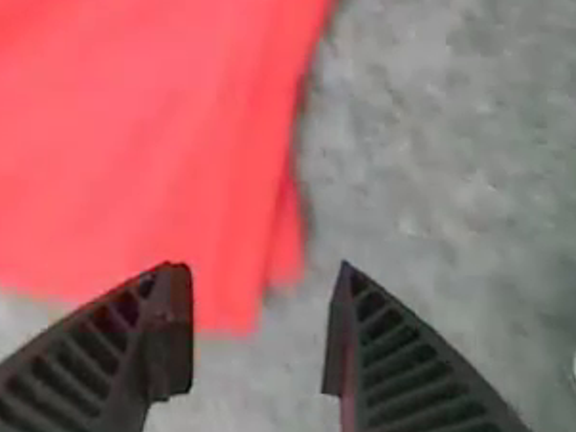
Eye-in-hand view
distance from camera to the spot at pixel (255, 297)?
24.4 centimeters
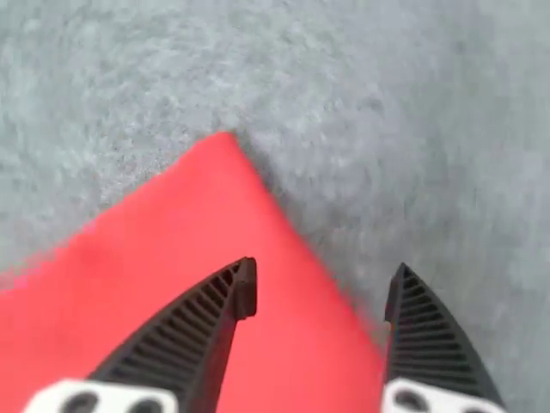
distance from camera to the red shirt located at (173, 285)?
18.9 centimeters
